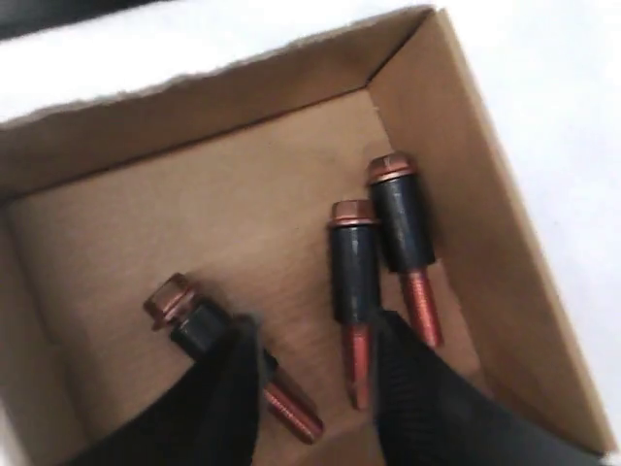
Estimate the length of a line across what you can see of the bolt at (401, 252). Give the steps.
Physical size ≈ 1.8 cm
Opposite edges: (385, 256), (431, 246)
Apparent size = √((431 − 385)² + (256 − 246)²) = 47 px
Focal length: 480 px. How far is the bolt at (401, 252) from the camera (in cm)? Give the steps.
Depth = focal length × physical size ÷ apparent size = 480 × 1.8 ÷ 47 = 18.4 cm
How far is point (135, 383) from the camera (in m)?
0.167
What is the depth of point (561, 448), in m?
0.063
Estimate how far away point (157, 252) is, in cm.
17.5
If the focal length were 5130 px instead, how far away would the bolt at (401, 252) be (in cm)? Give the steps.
Depth = focal length × physical size ÷ apparent size = 5130 × 1.8 ÷ 47 = 196.5 cm
